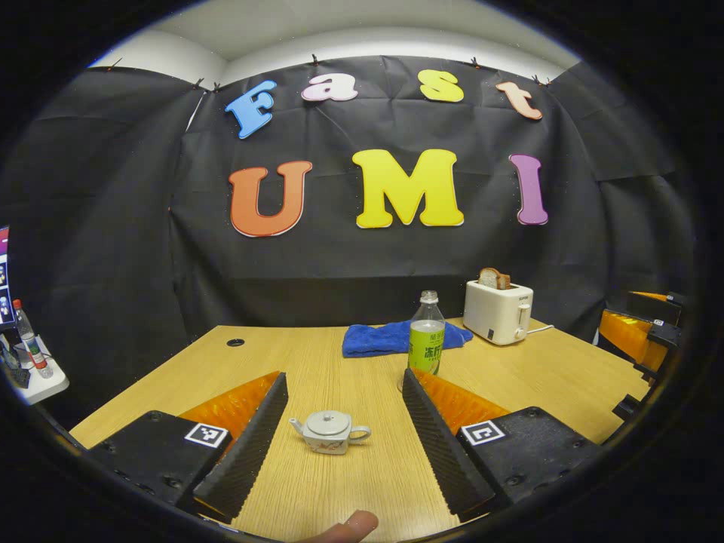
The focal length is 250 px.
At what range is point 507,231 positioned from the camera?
685 millimetres

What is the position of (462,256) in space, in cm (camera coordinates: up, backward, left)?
(5.3, -70.3, -31.4)

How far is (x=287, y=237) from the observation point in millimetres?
726

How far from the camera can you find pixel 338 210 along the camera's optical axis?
2.377ft

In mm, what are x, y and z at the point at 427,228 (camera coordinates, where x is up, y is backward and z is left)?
(150, -707, -200)

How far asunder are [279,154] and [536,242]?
38.41 inches

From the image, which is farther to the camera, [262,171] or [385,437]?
[262,171]

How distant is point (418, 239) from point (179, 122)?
3.842 ft

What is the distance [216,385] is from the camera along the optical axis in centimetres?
36.3

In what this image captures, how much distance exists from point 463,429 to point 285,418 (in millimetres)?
336

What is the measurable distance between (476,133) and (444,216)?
1.368 ft

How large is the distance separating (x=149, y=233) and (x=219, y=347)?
1.756 feet

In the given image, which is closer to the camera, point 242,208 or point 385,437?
point 385,437

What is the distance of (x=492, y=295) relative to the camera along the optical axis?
1.761 ft

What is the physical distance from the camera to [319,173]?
2.392 feet

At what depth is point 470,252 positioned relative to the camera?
700 millimetres

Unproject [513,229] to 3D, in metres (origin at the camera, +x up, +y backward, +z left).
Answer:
(0.160, -0.682, -0.511)

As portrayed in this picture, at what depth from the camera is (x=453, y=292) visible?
0.719 meters

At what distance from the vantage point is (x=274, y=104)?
2.365 feet

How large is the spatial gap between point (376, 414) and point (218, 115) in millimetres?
1318
